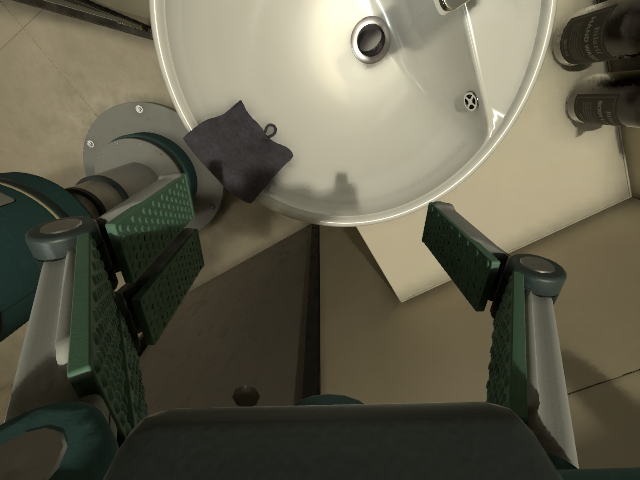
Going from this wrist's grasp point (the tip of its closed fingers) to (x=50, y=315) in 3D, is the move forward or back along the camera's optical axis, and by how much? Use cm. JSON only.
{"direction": "back", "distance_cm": 10.1}

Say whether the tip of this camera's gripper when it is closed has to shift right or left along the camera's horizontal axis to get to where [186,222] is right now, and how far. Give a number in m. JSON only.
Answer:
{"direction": "left", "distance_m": 0.069}

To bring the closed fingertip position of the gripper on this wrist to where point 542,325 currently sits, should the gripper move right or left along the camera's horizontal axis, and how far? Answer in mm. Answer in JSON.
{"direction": "right", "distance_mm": 76}

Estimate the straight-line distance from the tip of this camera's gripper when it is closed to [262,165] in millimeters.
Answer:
288

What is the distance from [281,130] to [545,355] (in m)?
0.467

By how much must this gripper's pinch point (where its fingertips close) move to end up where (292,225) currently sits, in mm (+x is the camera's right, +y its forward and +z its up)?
(-121, 1213, 60)

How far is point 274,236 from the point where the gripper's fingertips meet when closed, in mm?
1253

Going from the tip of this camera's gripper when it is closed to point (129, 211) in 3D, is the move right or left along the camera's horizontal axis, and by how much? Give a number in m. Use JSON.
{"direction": "left", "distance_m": 0.070}

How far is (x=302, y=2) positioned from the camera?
435 millimetres

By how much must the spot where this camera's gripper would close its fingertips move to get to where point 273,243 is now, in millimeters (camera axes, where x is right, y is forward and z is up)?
(-214, 1251, -23)

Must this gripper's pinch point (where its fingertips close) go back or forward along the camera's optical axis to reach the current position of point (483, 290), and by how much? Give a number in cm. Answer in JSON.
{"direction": "back", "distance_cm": 4.8}

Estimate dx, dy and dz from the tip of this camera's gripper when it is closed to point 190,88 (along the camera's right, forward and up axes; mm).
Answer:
(-163, 218, 190)

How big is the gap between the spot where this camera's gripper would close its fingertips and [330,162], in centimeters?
35.0

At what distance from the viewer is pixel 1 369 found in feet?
5.795

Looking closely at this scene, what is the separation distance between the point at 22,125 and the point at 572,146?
1761 millimetres

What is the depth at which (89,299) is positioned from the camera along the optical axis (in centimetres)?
7.2

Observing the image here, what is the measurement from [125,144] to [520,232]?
1226mm

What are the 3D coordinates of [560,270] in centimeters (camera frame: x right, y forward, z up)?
(9.1, 11.4, -1.2)

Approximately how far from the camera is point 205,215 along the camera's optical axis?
131.8 cm

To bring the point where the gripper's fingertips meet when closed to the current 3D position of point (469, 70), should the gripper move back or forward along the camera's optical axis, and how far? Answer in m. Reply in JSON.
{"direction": "forward", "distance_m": 0.204}
